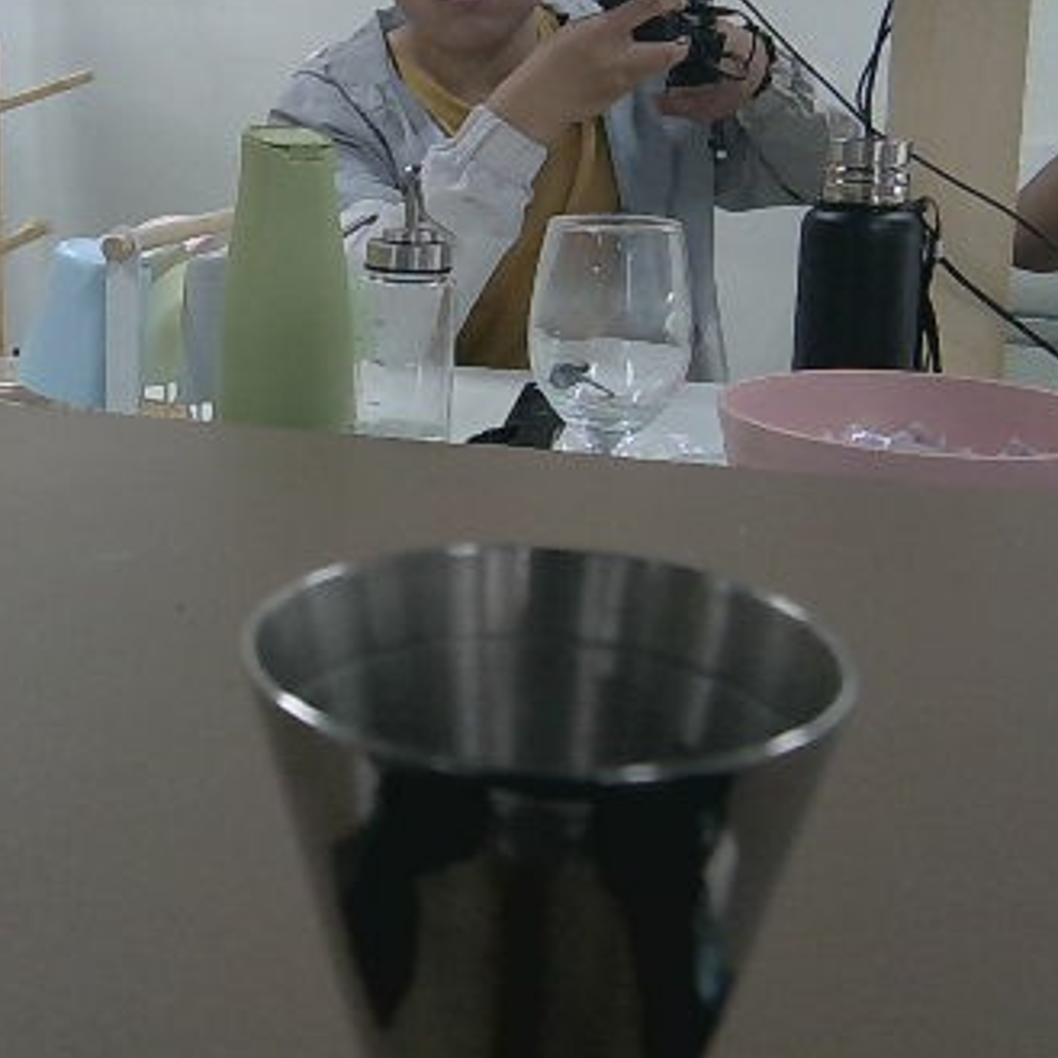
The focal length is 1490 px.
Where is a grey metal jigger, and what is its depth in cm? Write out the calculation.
Pixel: (503, 927)
Edges: (294, 816), (799, 816)
Size in pixels = 799 - 294 = 505 px
Physical size ≈ 3.6 cm
Depth = focal length * physical size / size in pixels = 1490 * 3.6 / 505 = 10.6 cm
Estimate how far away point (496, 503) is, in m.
0.566
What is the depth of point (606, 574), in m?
0.137
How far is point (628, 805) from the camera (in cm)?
9.6
